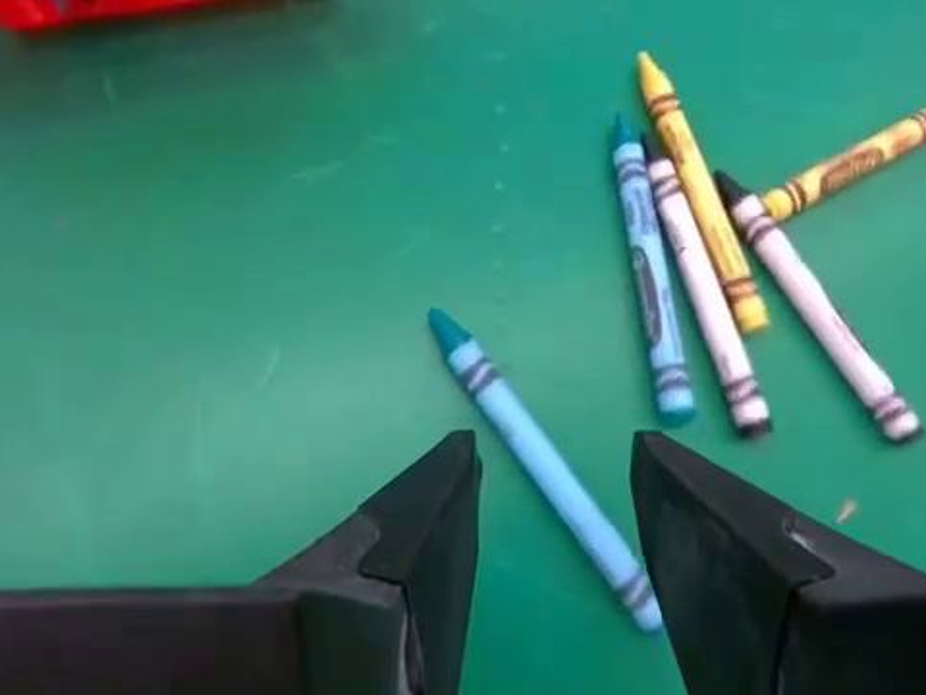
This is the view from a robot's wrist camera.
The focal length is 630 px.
1. Of two statements, 'the yellow crayon at x=747, y=305 is left of the centre' and 'the yellow crayon at x=747, y=305 is right of the centre', which is false, the second or the first?
The first.
2. If air were blown at the yellow crayon at x=747, y=305 from the photo's middle outward, which way would the yellow crayon at x=747, y=305 be pushed, right or left?
Right.
